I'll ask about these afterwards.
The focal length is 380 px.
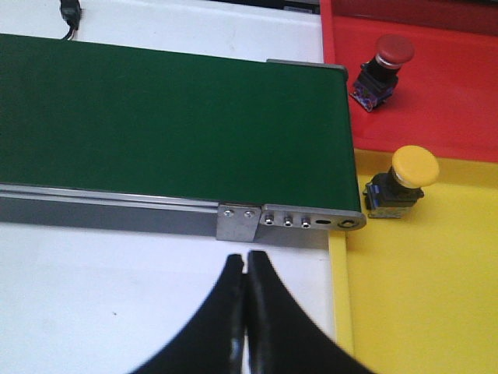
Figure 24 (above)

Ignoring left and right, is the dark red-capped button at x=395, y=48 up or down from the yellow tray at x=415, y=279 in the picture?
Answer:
up
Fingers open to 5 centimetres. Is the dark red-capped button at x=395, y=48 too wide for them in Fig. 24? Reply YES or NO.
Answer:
NO.
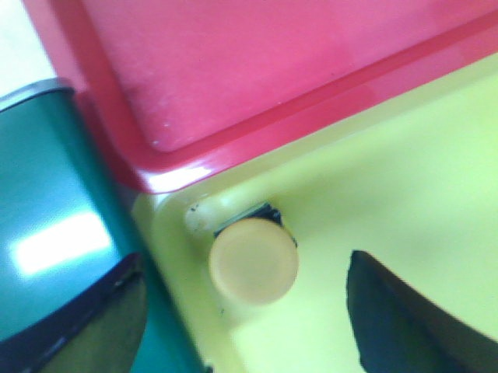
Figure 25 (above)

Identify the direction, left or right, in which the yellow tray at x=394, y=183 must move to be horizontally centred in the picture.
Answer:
left
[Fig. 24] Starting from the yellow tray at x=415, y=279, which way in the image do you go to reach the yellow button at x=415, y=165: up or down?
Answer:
up
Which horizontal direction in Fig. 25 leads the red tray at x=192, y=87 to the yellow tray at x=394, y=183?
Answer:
right
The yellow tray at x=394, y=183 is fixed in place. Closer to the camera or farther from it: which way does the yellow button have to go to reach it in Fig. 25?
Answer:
farther
